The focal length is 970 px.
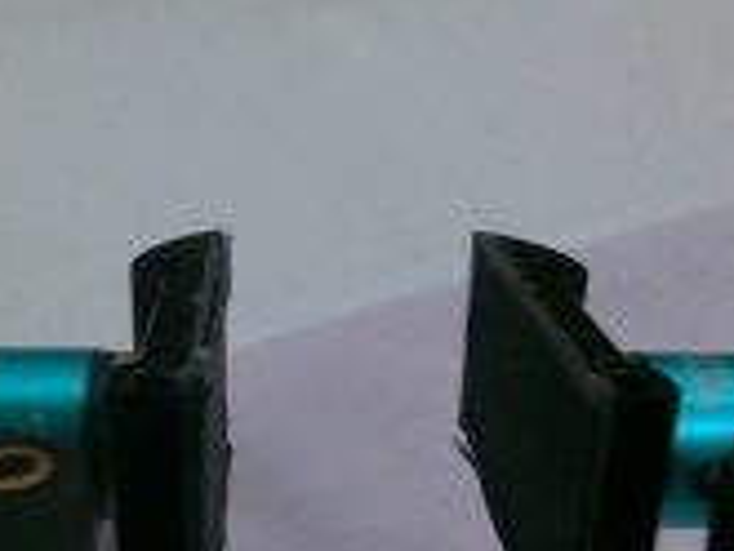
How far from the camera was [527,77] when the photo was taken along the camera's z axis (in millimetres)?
287

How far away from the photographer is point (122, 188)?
0.21m

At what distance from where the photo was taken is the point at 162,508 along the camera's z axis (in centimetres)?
7.7

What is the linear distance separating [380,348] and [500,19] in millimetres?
139

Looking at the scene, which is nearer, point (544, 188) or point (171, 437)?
point (171, 437)

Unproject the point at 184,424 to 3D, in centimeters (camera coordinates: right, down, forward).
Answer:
(-1.5, 1.2, 7.6)

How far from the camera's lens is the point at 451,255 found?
0.756 ft

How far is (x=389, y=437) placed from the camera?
0.631ft

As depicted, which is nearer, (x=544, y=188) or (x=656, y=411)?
(x=656, y=411)

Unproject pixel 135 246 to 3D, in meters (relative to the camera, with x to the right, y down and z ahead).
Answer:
(-0.049, -0.006, 0.200)

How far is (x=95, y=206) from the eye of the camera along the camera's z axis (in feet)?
0.66

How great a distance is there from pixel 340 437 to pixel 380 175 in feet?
0.25

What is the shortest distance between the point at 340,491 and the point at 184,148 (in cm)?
8.9

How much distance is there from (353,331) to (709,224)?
0.384 feet

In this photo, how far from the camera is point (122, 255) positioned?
0.20 metres

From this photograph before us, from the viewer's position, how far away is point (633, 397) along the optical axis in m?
0.08

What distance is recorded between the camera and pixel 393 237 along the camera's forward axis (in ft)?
0.75

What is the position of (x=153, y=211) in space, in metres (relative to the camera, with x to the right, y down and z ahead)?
(-0.047, -0.014, 0.207)

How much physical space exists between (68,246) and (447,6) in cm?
15.3
